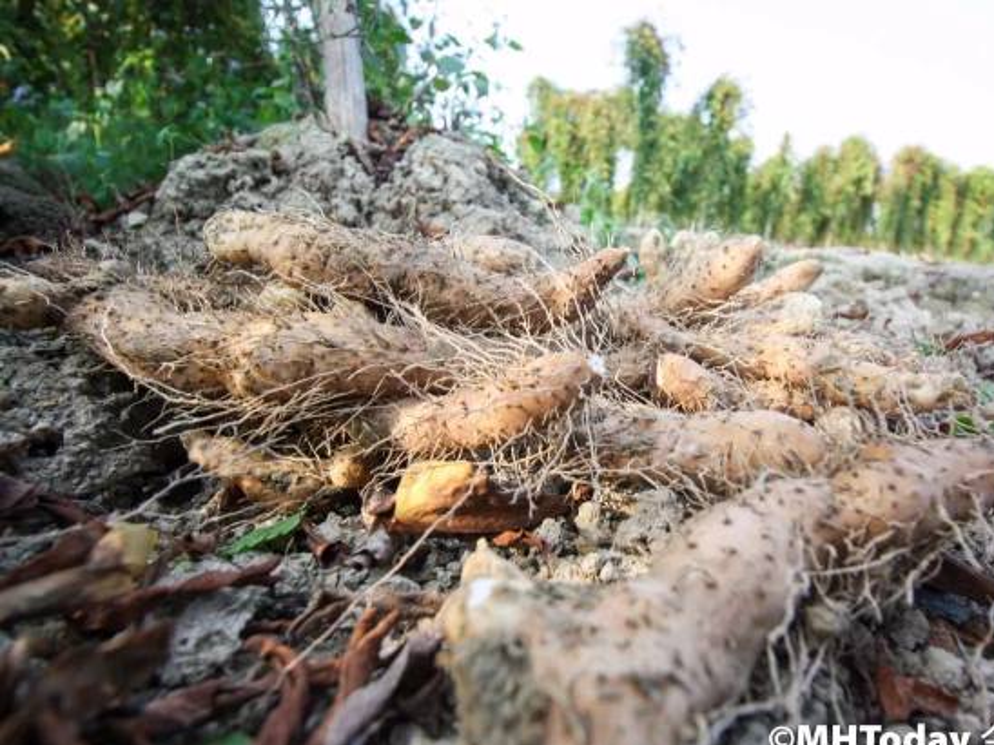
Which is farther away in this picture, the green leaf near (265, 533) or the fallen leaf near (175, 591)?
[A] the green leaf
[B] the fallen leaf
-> A
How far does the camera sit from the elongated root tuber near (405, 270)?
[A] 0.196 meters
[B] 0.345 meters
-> B
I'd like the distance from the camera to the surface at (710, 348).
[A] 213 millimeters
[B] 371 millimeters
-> B
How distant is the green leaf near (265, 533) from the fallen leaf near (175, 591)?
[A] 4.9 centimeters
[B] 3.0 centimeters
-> A
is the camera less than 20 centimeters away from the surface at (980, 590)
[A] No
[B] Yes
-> A
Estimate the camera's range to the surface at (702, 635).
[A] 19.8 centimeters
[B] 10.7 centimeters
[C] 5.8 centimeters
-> A
